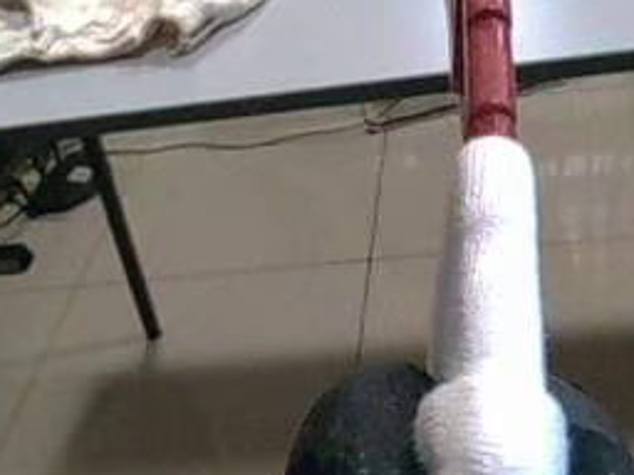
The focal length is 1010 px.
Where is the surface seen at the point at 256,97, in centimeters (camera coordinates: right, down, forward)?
(-4.2, -9.6, 71.9)

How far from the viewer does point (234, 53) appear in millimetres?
775

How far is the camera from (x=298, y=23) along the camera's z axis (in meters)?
0.79

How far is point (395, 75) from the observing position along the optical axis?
70.9cm

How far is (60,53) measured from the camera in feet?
2.71

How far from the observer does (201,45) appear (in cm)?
79.9

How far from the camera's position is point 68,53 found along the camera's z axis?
824 millimetres

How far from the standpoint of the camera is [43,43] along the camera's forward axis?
0.83m

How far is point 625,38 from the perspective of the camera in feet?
2.30

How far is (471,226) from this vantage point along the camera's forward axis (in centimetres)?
7.9
